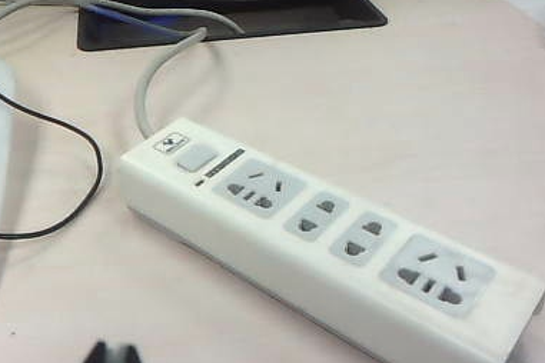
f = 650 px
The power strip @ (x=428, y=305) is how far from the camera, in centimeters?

24.6 centimeters

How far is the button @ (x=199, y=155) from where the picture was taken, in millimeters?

337 millimeters

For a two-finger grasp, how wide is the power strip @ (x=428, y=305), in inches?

2.3 inches

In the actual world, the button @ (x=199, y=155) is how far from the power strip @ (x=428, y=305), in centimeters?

13.2 centimeters

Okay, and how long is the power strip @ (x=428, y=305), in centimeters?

19.3 centimeters

